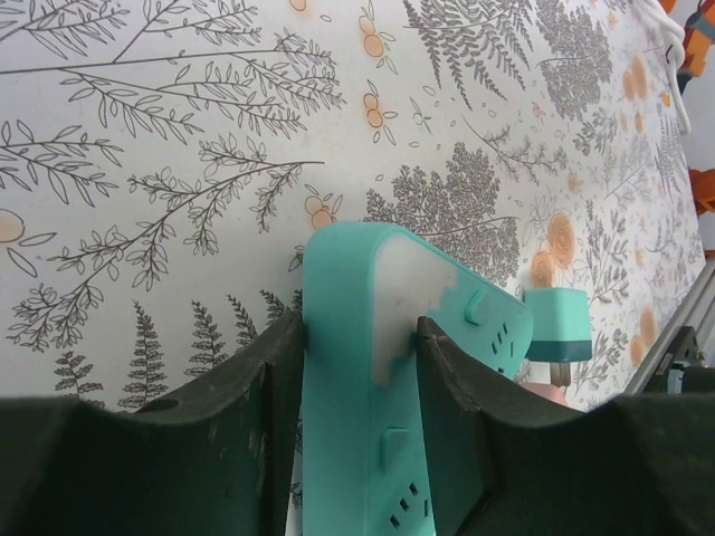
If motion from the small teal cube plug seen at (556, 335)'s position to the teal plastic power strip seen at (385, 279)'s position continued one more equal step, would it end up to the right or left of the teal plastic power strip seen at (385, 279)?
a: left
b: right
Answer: a
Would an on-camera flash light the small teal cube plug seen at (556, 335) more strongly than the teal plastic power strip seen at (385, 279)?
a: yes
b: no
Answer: b
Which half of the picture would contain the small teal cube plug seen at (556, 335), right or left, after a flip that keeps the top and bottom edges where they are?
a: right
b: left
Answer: b
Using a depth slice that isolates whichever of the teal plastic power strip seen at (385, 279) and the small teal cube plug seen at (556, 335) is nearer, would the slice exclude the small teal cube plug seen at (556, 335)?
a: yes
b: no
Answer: a
